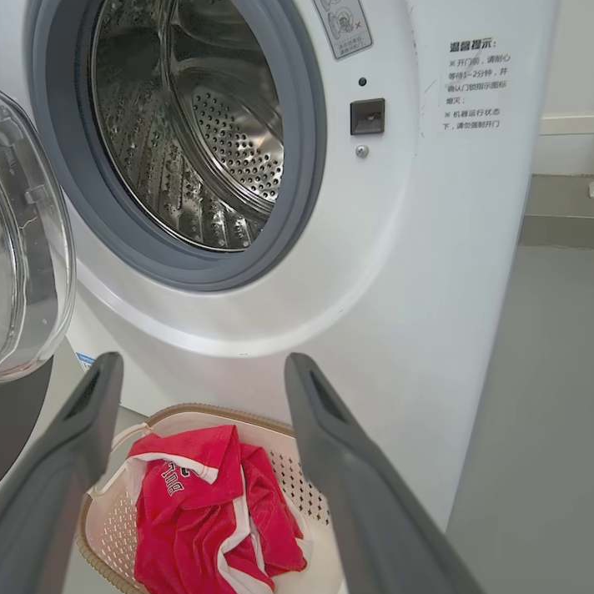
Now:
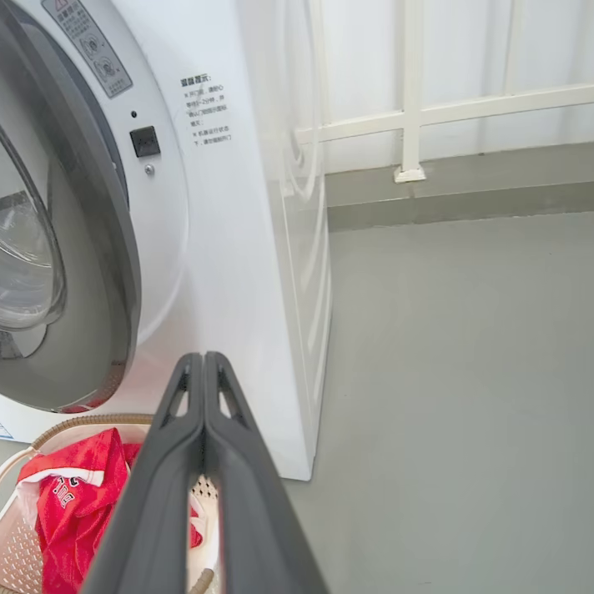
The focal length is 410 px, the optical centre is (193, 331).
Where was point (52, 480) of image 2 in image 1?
[163, 464]
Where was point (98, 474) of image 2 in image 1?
[211, 471]
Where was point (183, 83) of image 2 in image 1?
[452, 48]
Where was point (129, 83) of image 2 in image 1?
[368, 43]
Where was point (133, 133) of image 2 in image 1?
[354, 105]
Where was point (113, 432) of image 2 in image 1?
[232, 429]
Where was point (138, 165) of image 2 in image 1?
[348, 144]
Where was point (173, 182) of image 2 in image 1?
[390, 169]
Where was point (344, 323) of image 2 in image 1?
[502, 355]
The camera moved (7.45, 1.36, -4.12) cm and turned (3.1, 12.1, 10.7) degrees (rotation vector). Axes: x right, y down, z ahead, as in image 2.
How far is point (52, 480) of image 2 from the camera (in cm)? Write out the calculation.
Match in image 1: (163, 464)
Lens distortion: small
Without the rotation = (163, 464) rotated by (-3.1, -12.1, -10.7) degrees = (102, 506)
Parallax in x = 102 − 52 = 50 px
Pixels from centre = 102 − 193 = -91 px
Depth = (focal length × move right − pixels from centre × move ahead) / parallax = (410 × 7.45 − (-91) × (-4.12)) / 50 = (3054.5 − 374.92) / 50 = 2679.58 / 50 = 53.6 cm
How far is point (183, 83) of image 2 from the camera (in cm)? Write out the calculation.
Match in image 1: (452, 48)
Lens distortion: too large to triangulate
Depth ≈ 30.7 cm
